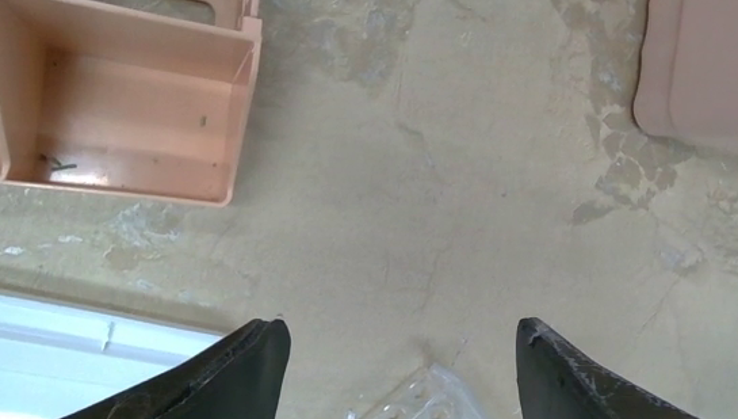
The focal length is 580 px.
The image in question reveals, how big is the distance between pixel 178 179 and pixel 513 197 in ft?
0.619

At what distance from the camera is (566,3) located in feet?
1.166

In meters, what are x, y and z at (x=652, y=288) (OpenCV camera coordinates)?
(0.197, 0.054, 0.383)

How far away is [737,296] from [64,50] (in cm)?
45.3

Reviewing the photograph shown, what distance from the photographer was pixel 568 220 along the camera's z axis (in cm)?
36.1

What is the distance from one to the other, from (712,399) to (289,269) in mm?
333

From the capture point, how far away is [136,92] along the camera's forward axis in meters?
0.284

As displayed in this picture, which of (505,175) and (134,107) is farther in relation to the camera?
(505,175)

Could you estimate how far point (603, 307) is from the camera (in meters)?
0.372

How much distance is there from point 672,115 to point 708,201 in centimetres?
10.7

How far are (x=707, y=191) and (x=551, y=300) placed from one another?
150 millimetres

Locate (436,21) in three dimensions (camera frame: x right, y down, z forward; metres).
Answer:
(0.039, -0.106, 0.330)

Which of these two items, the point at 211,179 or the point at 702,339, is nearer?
the point at 211,179

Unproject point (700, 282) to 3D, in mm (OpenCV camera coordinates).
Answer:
(241, 53, 397)

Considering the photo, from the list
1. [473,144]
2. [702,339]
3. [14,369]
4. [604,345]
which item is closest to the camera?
[14,369]

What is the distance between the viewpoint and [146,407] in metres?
0.088

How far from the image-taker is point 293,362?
312mm

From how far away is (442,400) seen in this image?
0.337 meters

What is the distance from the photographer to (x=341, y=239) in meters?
0.318

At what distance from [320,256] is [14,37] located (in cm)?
16.2

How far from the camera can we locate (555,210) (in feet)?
1.174

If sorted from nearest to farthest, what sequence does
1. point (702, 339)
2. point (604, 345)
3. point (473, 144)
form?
point (473, 144)
point (604, 345)
point (702, 339)

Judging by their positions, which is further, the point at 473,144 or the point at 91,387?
the point at 473,144
